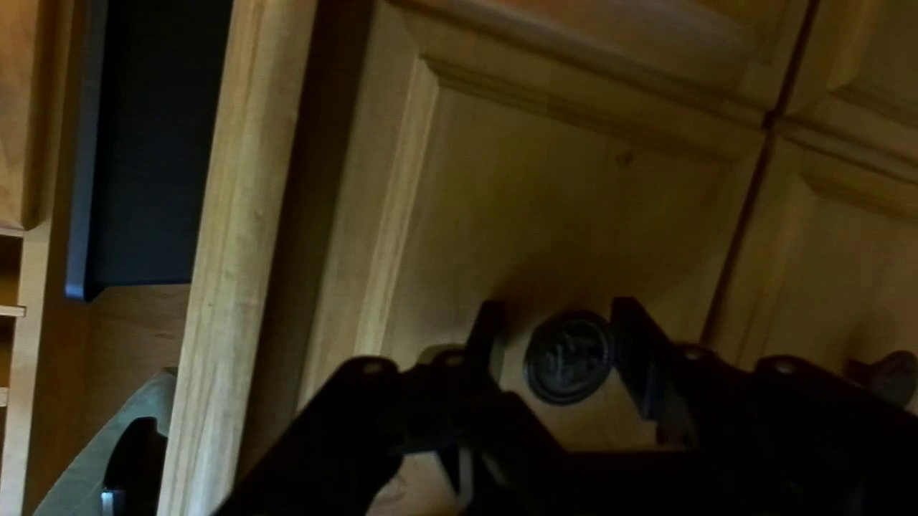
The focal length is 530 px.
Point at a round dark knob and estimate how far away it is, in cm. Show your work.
Location: (571, 346)
Endpoints: (569, 312), (569, 403)
Apparent size = 403 - 312 = 91 px
Actual size: about 2.8 cm
Depth = focal length * actual size / apparent size = 530 * 2.8 / 91 = 16.3 cm
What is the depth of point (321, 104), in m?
0.138
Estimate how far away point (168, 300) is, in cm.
61.9
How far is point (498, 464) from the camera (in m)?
0.085
